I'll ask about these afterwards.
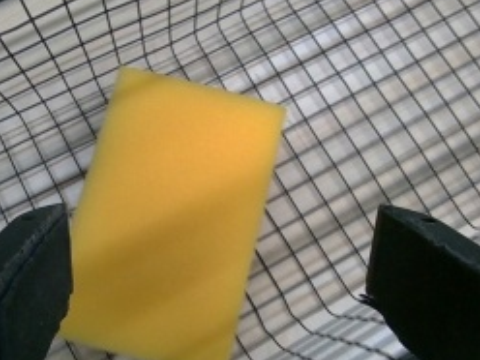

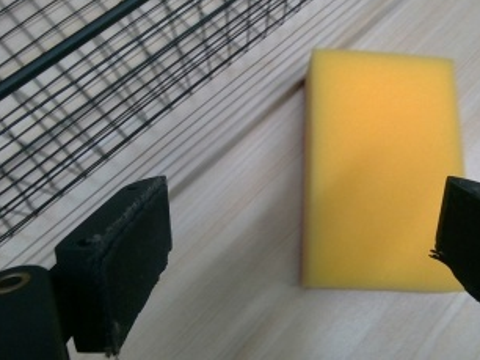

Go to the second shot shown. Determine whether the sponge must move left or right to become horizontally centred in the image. left
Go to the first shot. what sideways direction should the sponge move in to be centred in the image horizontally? right
